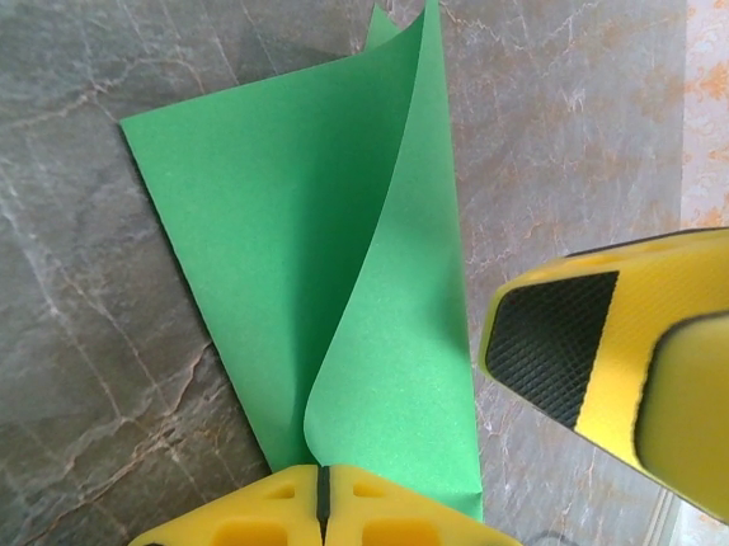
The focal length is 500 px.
- State the distance between the gripper fingertips and the green sheet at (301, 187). Roughly is fine. Answer in a sentence.
- The distance separating the green sheet from the fingertips is 6 centimetres.
